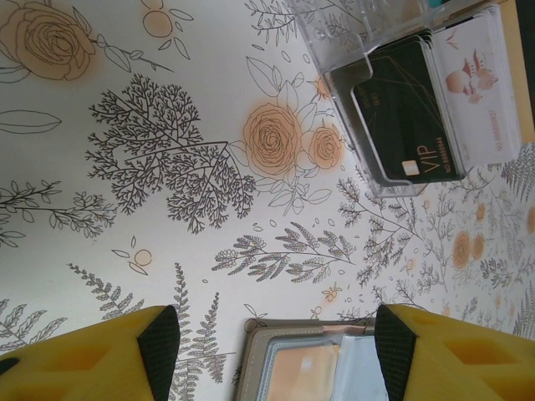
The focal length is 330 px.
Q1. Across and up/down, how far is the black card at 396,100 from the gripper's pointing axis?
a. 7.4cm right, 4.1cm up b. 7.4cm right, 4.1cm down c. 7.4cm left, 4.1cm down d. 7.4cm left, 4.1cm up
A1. a

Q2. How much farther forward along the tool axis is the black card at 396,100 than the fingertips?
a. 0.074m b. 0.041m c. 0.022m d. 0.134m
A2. d

